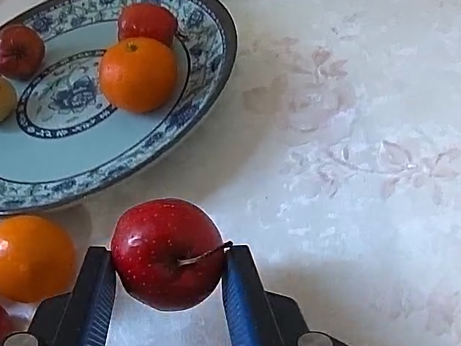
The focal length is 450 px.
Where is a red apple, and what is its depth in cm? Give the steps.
Pixel: (167, 252)
Endpoints: (126, 212), (208, 294)
Span in pixels = √((208 − 126)² + (294 − 212)²) = 116 px
Physical span ≈ 3.0 cm
Depth = focal length × physical span ÷ span in pixels = 450 × 3.0 ÷ 116 = 11.6 cm
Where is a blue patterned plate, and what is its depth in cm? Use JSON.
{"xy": [66, 145], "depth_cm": 20.4}
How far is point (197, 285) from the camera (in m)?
0.109
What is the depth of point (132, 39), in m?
0.197
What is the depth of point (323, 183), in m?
0.160
